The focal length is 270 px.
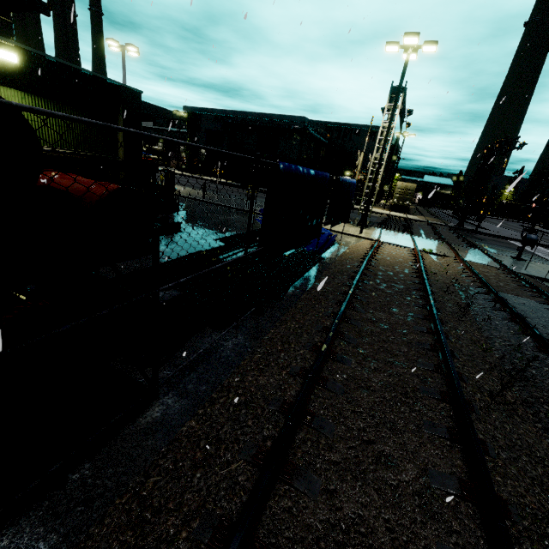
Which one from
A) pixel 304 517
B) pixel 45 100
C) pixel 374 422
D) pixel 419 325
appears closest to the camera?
pixel 304 517

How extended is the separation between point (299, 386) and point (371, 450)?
118 cm

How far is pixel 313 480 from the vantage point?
9.18 feet

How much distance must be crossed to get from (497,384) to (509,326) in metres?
3.37

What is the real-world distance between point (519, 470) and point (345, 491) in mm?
2310

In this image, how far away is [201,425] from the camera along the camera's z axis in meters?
3.30

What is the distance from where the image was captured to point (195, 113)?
46.9m

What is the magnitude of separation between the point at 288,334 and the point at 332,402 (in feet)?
5.71

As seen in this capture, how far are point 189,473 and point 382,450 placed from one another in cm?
220

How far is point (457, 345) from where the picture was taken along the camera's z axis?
588 centimetres

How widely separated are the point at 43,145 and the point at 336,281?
10.1 m

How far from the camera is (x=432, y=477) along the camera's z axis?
3.04 metres

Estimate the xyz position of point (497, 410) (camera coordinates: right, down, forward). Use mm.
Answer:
(3453, 2101, 4242)

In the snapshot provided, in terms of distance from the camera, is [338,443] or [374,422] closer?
[338,443]

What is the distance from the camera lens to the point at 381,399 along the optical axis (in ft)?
13.3

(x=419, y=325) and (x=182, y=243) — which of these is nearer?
(x=419, y=325)

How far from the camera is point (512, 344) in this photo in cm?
646

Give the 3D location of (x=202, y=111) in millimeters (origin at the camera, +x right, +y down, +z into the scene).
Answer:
(-11932, -26759, 45188)

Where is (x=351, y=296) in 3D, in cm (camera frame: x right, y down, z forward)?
(205, 58, 732)

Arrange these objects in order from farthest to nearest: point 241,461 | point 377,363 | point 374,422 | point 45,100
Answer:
point 45,100
point 377,363
point 374,422
point 241,461

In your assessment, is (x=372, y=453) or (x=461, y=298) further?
(x=461, y=298)

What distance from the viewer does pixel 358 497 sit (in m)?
2.74

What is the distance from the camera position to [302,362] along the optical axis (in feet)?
14.9
